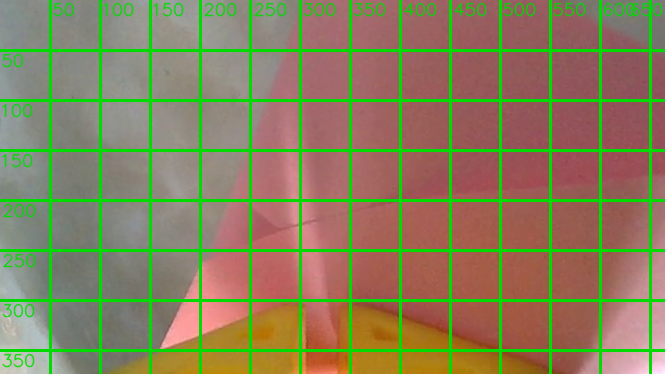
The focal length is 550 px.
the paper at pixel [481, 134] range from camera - 72 mm
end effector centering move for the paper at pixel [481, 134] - 20 mm right, 40 mm up
